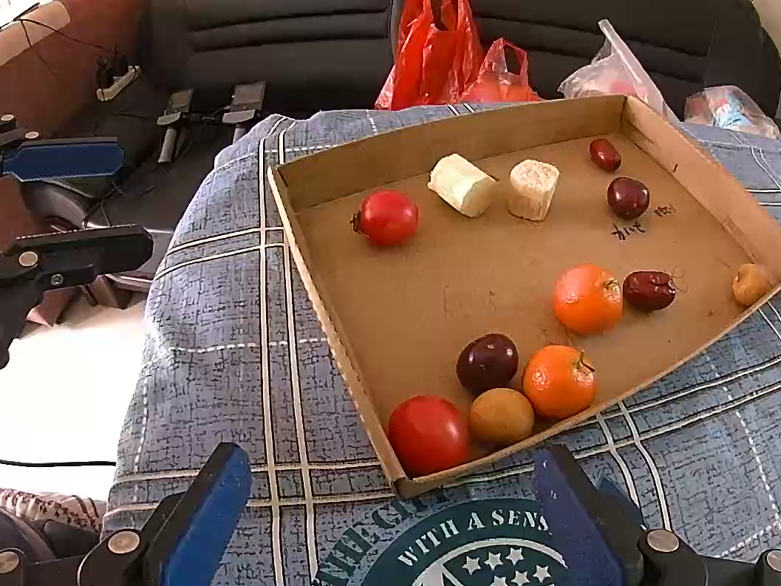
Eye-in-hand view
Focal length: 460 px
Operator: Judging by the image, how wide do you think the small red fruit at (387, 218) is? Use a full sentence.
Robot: The width of the small red fruit at (387, 218) is 3.3 cm.
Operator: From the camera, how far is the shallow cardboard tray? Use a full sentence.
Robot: From where the picture was taken, the shallow cardboard tray is about 23.4 cm away.
